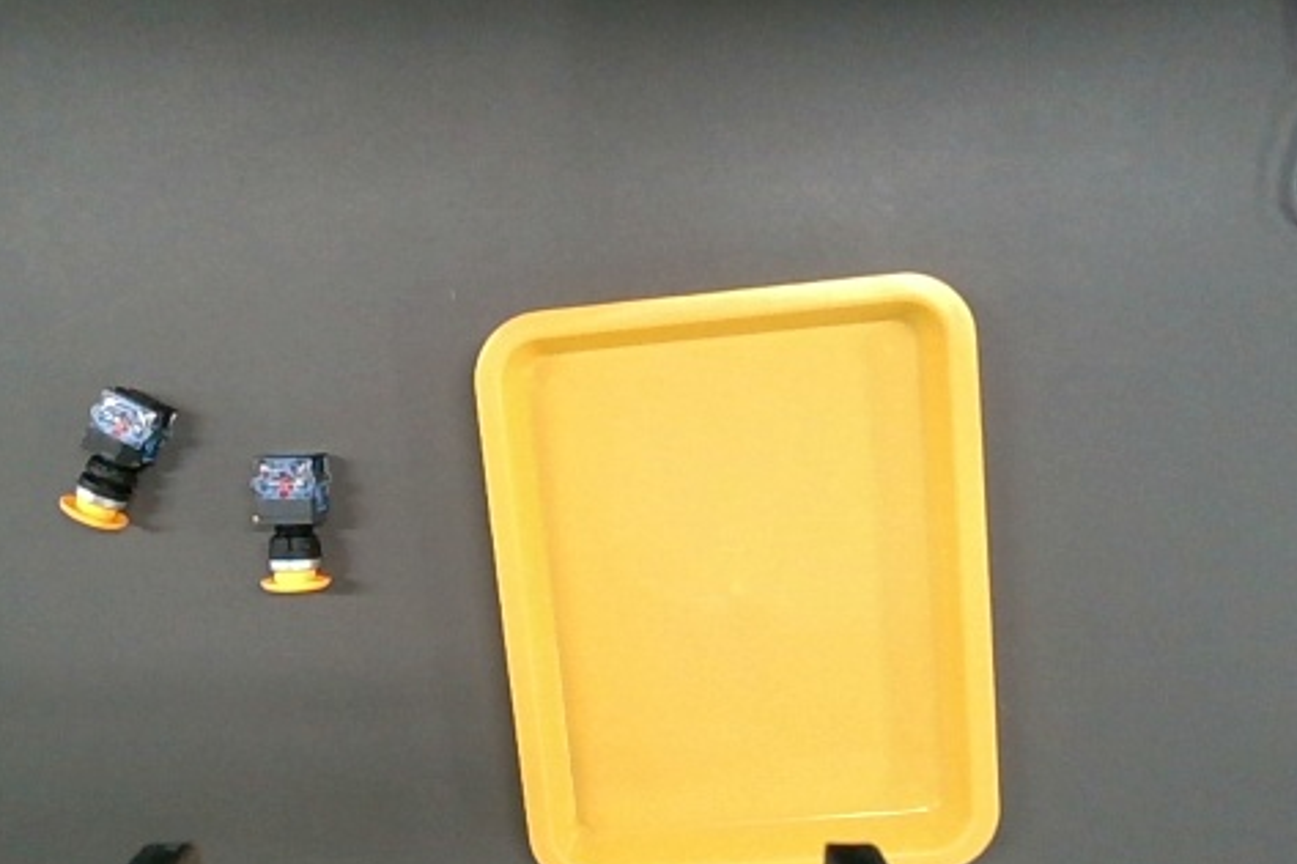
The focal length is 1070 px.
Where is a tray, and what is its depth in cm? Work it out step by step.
Pixel: (738, 503)
Edges: (502, 607), (986, 567)
Span in pixels = sqrt((986 - 502)**2 + (607 - 567)**2) = 486 px
Physical span ~ 26.4 cm
Distance from the camera = focal length * physical span / span in pixels = 1070 * 26.4 / 486 = 58.1 cm
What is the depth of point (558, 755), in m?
0.61
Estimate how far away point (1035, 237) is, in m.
0.57
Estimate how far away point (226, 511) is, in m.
0.63
